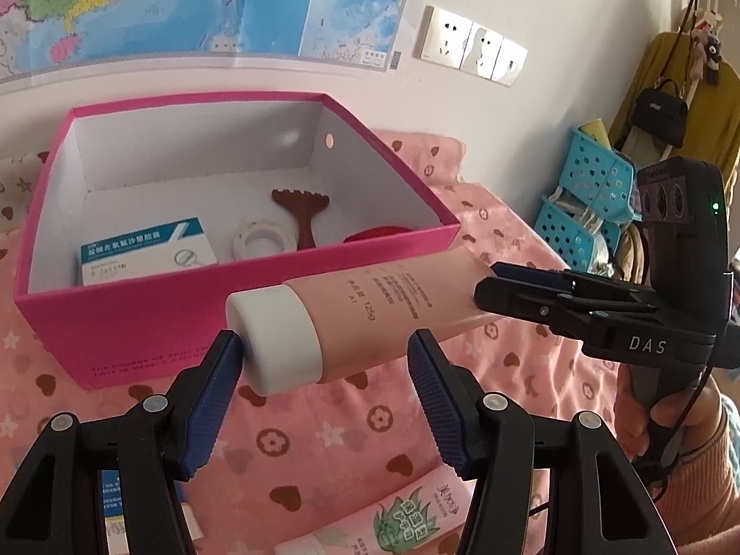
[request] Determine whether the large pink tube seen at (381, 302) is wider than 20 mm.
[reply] Yep
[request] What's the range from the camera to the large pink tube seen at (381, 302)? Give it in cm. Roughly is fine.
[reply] I'd say 13 cm.
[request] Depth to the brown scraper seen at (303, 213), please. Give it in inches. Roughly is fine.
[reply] Depth: 14 in.
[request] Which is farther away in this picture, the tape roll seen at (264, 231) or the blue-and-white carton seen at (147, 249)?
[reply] That would be the tape roll.
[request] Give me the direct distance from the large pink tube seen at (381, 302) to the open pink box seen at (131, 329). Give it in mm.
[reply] 135 mm
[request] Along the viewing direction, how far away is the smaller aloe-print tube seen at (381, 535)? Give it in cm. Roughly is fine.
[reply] Looks like 14 cm.
